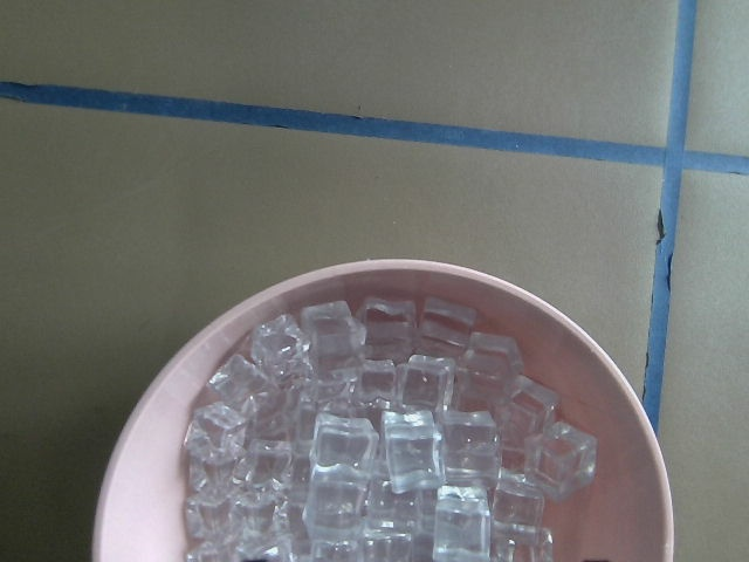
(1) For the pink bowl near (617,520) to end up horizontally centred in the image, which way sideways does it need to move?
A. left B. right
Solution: A
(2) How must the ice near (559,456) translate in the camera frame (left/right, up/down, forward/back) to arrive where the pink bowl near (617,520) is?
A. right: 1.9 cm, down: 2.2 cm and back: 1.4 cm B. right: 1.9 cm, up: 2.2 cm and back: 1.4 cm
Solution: A
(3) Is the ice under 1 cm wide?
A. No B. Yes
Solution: A
